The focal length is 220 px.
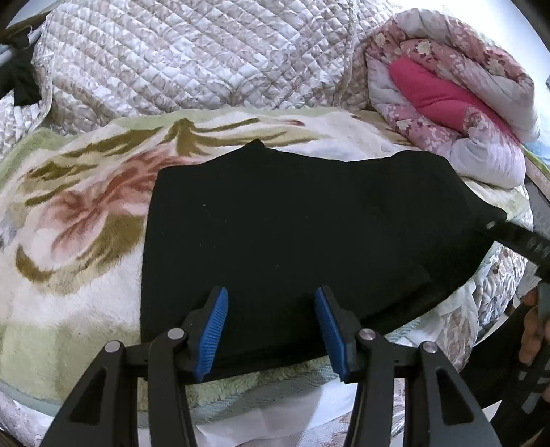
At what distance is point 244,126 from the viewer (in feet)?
1.11

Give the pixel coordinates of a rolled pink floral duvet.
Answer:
(454, 103)

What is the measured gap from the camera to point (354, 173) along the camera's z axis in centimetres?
23.9

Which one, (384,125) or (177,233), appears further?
(384,125)

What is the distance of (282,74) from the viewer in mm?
436

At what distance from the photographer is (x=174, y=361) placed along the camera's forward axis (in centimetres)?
5.9

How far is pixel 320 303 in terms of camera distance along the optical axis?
10.7 centimetres

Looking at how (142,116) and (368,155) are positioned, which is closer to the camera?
(368,155)

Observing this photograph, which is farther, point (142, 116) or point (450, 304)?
point (142, 116)

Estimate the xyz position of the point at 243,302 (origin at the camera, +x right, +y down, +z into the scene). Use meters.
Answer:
(-0.018, 0.045, 0.120)

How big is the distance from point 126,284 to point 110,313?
0.081 ft

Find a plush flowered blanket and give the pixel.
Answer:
(67,215)

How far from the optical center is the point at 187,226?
0.509 ft

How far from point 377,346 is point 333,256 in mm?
86

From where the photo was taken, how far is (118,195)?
0.609ft

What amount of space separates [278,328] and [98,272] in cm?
13.7

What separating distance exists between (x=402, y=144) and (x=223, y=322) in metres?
0.47

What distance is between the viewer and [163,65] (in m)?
0.34

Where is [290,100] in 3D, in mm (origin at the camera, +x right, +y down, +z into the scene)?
(39, -303, 486)
